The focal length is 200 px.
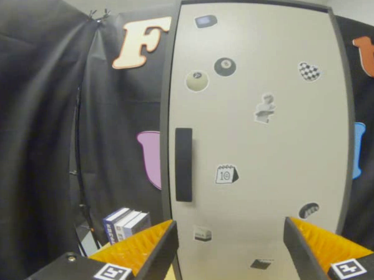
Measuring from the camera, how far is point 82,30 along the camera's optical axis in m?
0.70

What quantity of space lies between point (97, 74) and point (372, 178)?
48.35 inches

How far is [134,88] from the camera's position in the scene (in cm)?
74.3

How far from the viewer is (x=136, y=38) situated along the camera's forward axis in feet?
2.35

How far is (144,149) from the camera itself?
745mm

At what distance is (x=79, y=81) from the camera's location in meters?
0.76

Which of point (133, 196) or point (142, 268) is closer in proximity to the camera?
point (142, 268)

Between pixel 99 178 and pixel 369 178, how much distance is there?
110.5 cm

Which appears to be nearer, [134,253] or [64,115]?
[134,253]

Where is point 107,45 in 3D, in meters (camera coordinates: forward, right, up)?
(0.752, -0.366, 0.455)

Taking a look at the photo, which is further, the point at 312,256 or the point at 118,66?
the point at 118,66

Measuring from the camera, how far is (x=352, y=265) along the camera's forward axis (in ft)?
0.17

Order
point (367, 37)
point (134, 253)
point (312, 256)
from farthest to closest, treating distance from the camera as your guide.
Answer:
point (367, 37) > point (134, 253) > point (312, 256)

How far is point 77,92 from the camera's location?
76.8cm

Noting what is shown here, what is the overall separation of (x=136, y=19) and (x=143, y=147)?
615mm

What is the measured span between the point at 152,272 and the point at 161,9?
927 millimetres

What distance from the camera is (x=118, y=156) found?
77.3 centimetres

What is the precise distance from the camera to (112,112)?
769 mm

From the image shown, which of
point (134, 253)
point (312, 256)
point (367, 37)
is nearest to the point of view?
point (312, 256)

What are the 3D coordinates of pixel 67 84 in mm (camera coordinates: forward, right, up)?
(722, -512, 257)

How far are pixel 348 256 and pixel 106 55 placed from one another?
3.106ft

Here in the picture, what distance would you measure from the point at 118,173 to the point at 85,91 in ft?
1.35

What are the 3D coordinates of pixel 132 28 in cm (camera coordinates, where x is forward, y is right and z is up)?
(71.6, -25.4, 52.0)
